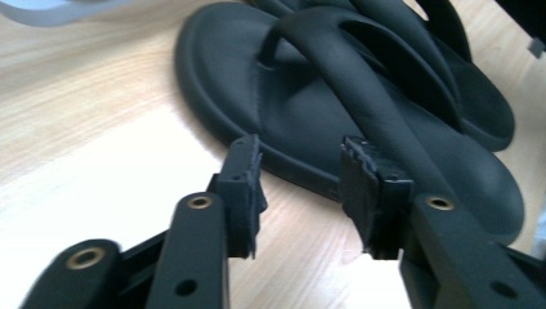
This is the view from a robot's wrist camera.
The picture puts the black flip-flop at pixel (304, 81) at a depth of 0.192 metres.
